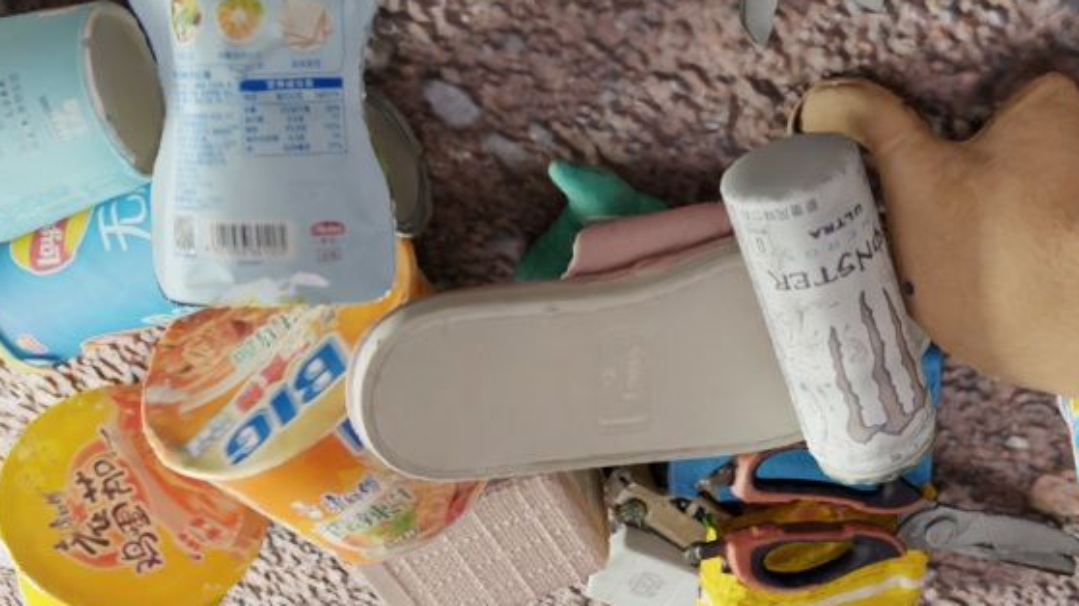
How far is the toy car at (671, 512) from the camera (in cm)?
93.3
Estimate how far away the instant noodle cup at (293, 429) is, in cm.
83.5
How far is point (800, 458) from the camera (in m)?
0.852
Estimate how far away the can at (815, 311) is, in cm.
74.2
